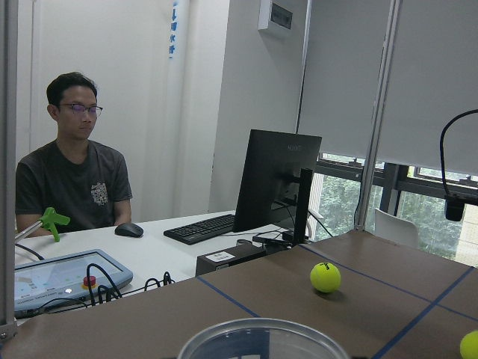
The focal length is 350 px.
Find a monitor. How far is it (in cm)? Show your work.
Pixel: (281, 160)
Opposite edges: (270, 223), (285, 133)
Size in the image = √((285 − 270)² + (223 − 133)²) = 91 px
Physical size ≈ 31.3 cm
Distance = focal length × physical size / size in the image = 350 × 31.3 / 91 = 120.4 cm
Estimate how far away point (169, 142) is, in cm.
258.6
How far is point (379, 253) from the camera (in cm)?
110.2
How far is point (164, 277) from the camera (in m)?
0.834
